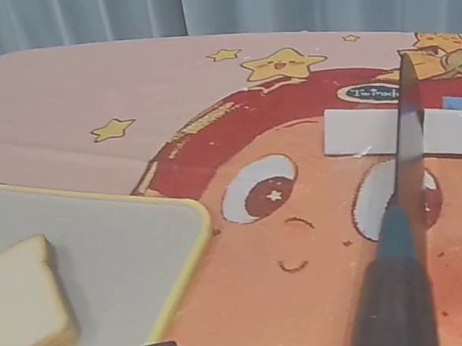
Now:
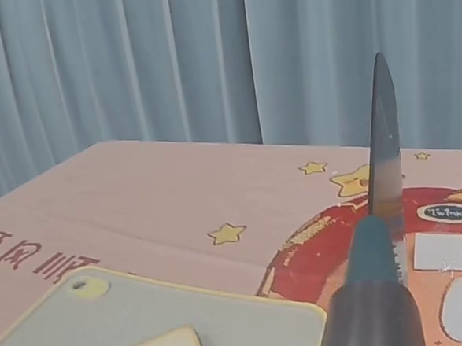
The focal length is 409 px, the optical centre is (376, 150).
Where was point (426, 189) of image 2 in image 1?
[352, 70]
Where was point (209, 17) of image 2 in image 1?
out of view
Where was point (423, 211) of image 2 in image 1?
[345, 92]
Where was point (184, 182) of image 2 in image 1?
[78, 80]
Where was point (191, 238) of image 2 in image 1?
[72, 138]
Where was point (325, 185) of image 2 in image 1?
[234, 70]
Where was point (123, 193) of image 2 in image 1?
[13, 100]
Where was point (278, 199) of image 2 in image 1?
[177, 88]
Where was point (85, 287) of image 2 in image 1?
out of view
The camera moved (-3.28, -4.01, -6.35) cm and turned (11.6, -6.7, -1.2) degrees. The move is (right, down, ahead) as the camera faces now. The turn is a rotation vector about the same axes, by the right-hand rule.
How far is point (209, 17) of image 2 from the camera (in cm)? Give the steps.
In image 1: out of view, so can't triangulate
Depth ~ 103.1 cm
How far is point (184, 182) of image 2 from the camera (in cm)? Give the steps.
In image 1: (78, 80)
Lens distortion: too large to triangulate
Depth ~ 48.8 cm
